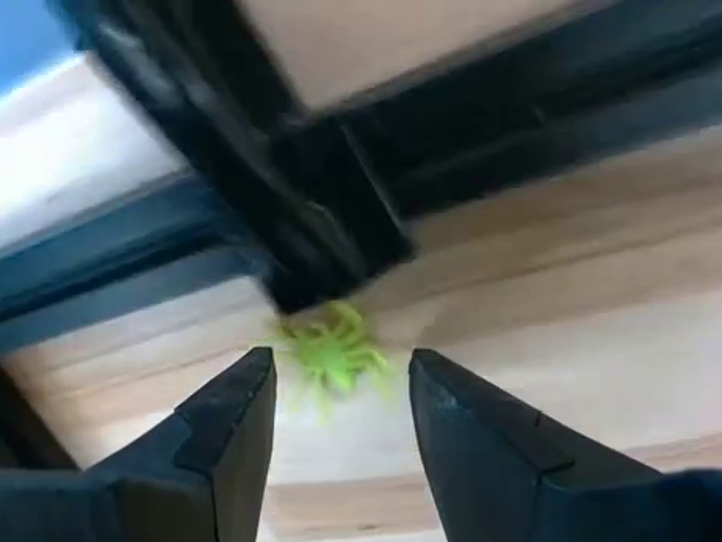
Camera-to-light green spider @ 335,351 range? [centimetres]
11.4 centimetres

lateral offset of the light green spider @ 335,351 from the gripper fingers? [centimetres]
Left: 0.3 centimetres

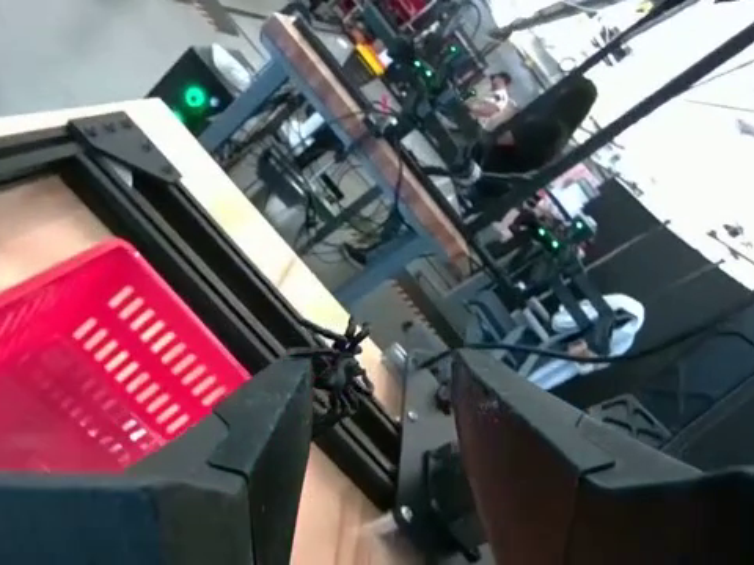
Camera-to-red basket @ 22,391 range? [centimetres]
21.2 centimetres

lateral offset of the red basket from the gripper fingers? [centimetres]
Left: 14.4 centimetres

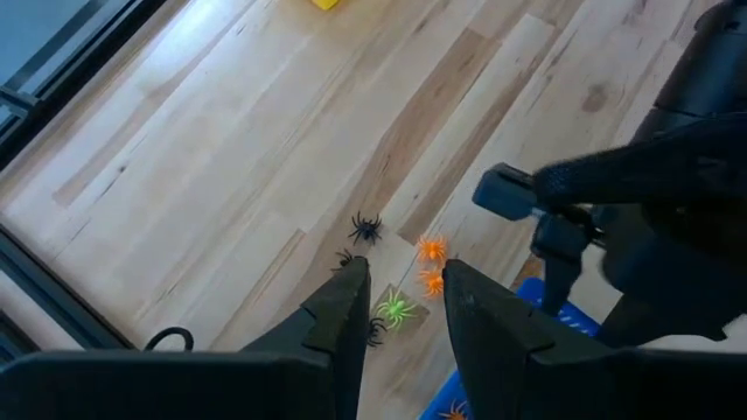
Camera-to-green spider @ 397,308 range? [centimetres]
32.9 centimetres

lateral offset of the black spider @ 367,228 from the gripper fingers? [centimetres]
Left: 1.9 centimetres

